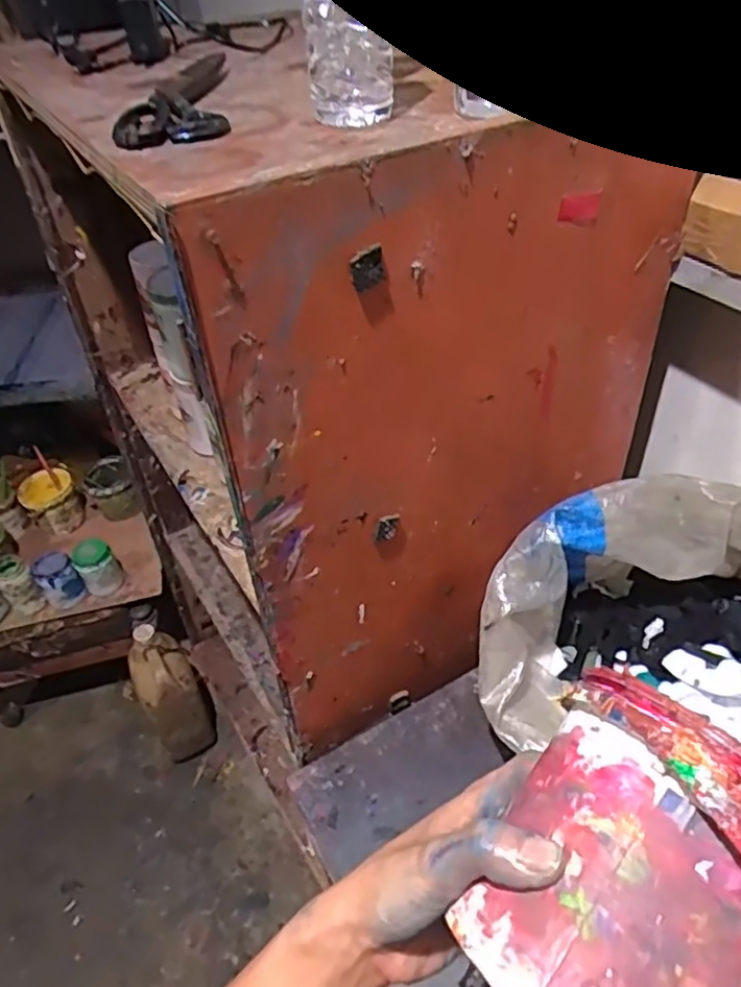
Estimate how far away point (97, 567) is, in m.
1.49
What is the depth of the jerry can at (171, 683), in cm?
160.2
